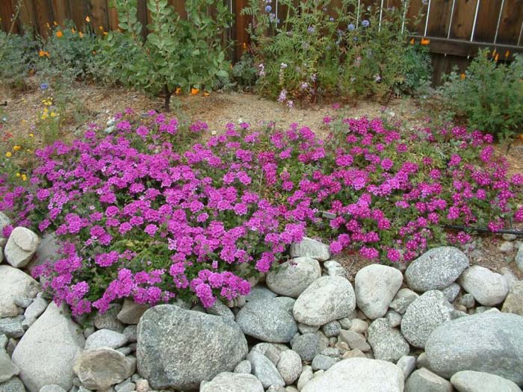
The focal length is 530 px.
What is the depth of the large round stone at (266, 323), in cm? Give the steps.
Edges: (236, 320), (295, 321)
Actual size: about 37.3 cm
Size in the image = sqrt((295 - 236)^2 + (321 - 320)^2) = 59 px
Distance from the camera = focal length * actual size / size in the image = 530 * 37.3 / 59 = 335.1 cm
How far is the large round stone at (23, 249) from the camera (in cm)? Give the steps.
Edges: (30, 229), (11, 266)
Actual size: about 27.9 cm
Size in the image = sqrt((30 - 11)^2 + (266 - 229)^2) = 42 px
Distance from the camera = focal length * actual size / size in the image = 530 * 27.9 / 42 = 352.1 cm
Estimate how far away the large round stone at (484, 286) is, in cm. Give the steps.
Edges: (461, 274), (506, 296)
Actual size: about 32.4 cm
Size in the image = sqrt((506 - 461)^2 + (296 - 274)^2) = 50 px
Distance from the camera = focal length * actual size / size in the image = 530 * 32.4 / 50 = 343.4 cm
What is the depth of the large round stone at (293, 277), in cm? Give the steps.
Edges: (266, 276), (320, 276)
Actual size: about 36.1 cm
Size in the image = 320 - 266 = 54 px
Distance from the camera = focal length * actual size / size in the image = 530 * 36.1 / 54 = 354.3 cm
